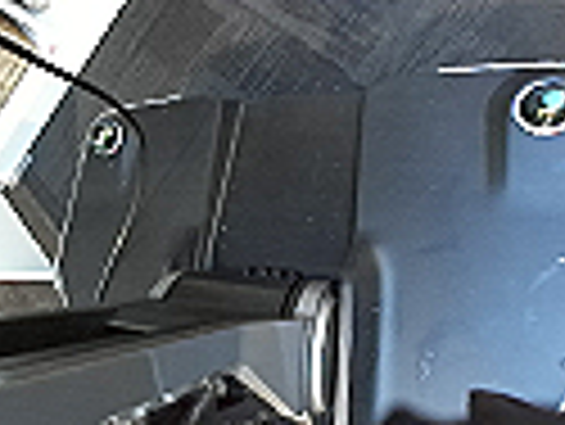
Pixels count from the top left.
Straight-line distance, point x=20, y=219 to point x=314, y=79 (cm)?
77.2 cm
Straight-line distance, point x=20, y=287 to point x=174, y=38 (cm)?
67.1 cm
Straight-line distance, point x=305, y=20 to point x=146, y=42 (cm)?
36.5 cm
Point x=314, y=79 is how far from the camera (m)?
0.691 m
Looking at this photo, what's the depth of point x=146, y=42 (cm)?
85.2 cm
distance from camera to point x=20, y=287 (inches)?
35.8 in
